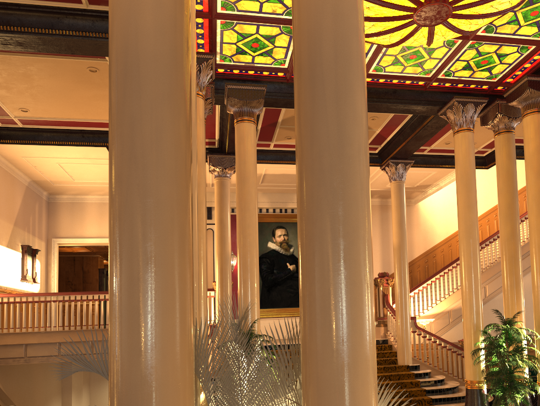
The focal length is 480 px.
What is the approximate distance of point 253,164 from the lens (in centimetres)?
807

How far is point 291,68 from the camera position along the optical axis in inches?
323

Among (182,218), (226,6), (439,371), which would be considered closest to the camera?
(182,218)

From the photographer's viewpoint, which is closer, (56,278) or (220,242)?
(220,242)

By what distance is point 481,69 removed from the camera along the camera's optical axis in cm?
836

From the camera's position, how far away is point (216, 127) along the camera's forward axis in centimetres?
1061

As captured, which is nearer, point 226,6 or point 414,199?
point 226,6

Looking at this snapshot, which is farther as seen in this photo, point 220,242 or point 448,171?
point 448,171

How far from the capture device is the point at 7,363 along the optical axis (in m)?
11.0

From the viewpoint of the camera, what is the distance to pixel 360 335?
199cm

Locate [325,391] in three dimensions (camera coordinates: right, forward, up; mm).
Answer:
(246, 1932, -799)

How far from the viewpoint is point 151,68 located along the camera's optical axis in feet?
7.11

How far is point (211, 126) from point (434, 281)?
23.2 ft

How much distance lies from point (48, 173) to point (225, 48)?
26.6 feet

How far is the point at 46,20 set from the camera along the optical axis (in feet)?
22.9

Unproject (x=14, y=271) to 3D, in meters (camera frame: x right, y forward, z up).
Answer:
(-6.54, 12.79, -1.81)

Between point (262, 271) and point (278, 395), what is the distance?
13297 mm

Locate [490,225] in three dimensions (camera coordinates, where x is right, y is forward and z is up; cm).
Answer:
(821, 1736, -79)

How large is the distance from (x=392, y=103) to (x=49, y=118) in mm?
6573

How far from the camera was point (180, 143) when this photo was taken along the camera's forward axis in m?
2.16

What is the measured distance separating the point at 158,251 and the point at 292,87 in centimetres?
710

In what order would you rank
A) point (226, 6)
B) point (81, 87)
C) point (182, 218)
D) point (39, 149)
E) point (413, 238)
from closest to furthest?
point (182, 218), point (226, 6), point (81, 87), point (39, 149), point (413, 238)

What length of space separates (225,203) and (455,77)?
17.6 feet
